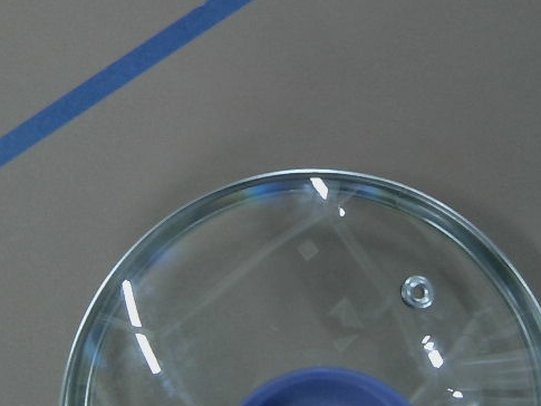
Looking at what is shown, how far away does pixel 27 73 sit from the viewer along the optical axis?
21.2cm

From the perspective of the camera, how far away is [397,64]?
0.21 m

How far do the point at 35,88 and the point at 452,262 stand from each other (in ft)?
0.59

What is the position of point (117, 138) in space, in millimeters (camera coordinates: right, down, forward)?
(-61, -26, 209)

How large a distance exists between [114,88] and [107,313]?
0.292ft

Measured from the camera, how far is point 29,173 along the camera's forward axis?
0.691 ft

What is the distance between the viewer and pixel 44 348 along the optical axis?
0.688ft

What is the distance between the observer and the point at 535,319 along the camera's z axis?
19.3cm

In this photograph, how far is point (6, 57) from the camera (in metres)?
0.21

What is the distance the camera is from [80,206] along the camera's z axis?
0.688 ft

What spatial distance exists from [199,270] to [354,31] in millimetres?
114

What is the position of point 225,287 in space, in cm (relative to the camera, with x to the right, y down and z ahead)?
(-1.7, 3.3, 20.4)

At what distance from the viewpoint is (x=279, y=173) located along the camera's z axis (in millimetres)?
202

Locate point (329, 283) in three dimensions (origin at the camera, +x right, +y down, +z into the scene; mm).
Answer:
(23, 32, 202)

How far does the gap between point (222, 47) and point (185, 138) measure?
40mm

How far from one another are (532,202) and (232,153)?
0.396 ft

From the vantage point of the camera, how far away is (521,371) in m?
0.20

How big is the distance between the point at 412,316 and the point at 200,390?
3.42 inches
